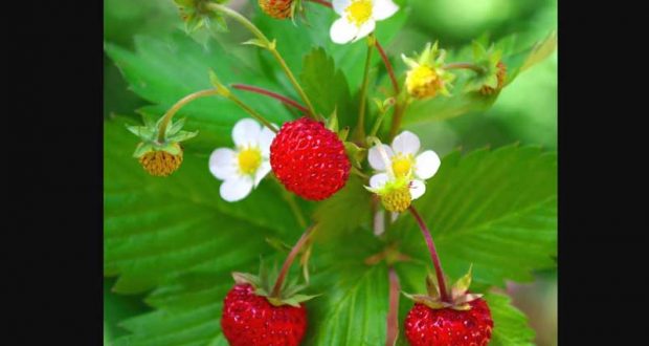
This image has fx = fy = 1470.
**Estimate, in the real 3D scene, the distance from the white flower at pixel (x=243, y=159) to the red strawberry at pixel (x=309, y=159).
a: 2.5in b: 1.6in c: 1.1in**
c

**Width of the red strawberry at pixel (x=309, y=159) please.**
0.5in

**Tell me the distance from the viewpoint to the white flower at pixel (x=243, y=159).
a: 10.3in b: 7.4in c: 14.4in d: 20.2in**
a

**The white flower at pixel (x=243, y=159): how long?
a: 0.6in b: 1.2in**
a

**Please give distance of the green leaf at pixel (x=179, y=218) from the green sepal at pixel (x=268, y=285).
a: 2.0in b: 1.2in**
b

